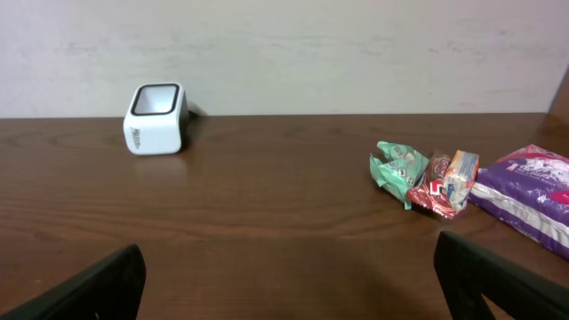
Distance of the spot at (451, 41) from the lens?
about 52.8 cm
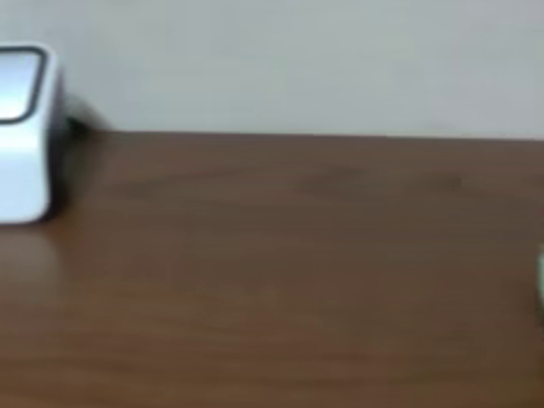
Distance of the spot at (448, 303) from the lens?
about 41.5 cm
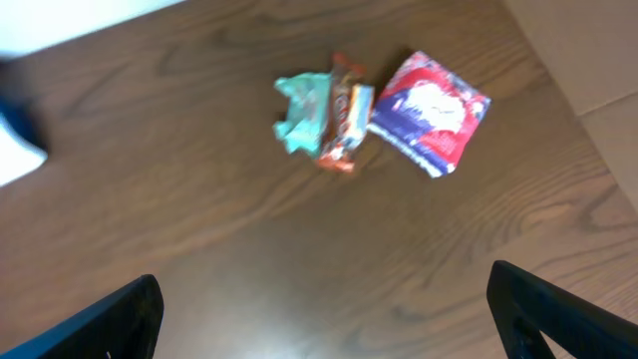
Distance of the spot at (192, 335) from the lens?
about 40.5 cm
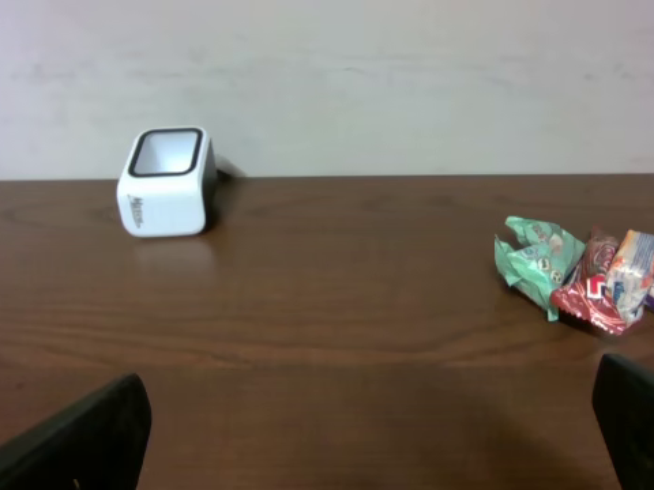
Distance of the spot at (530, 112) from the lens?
about 54.0 cm
